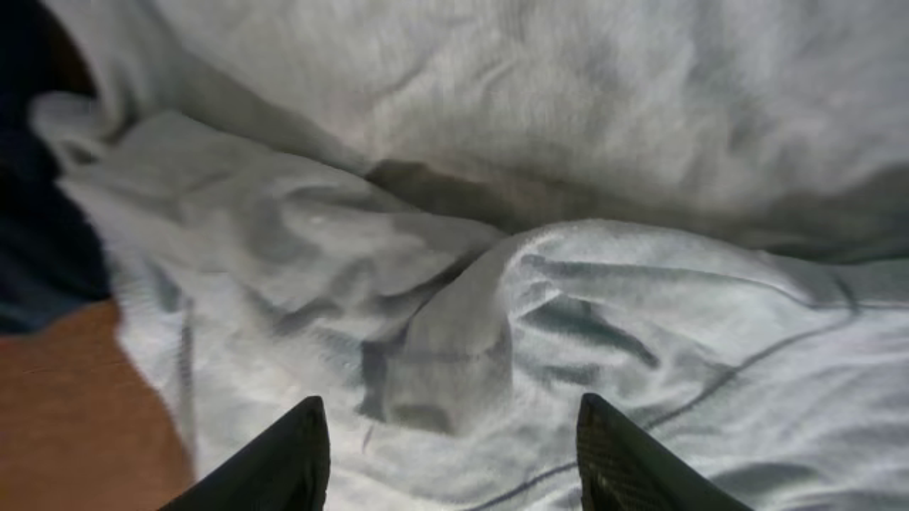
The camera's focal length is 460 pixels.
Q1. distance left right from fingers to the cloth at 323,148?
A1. 0.038 m left

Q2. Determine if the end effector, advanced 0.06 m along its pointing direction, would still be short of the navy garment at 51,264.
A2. no

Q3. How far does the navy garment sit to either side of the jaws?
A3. 0.116 m left

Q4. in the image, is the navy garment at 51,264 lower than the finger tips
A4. no

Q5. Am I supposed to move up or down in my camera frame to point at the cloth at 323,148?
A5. up

